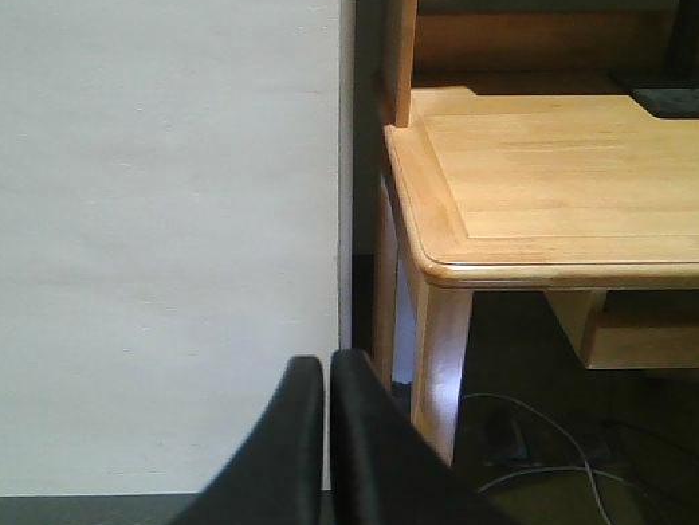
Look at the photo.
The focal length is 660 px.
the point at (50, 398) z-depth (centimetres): 95.5
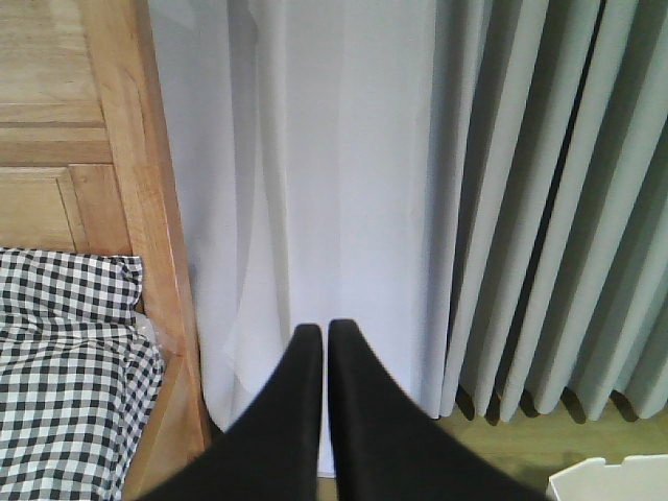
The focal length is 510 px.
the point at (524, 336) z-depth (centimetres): 110.2
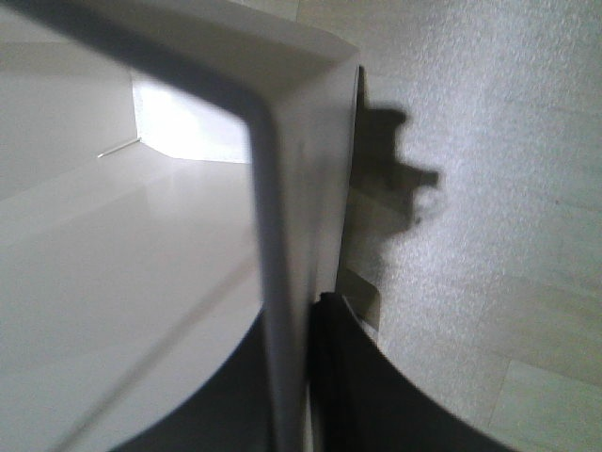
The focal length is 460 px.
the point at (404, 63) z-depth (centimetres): 71.4
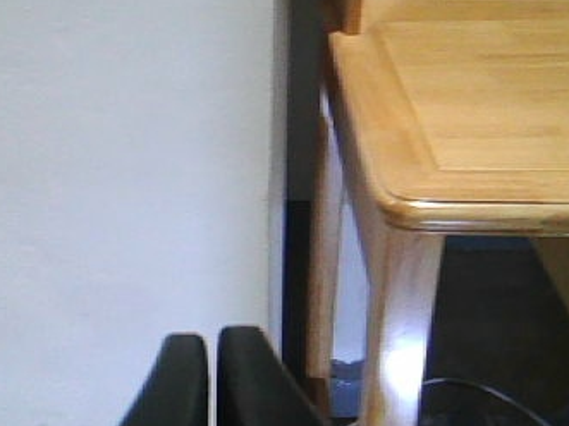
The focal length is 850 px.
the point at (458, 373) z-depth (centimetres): 148.3
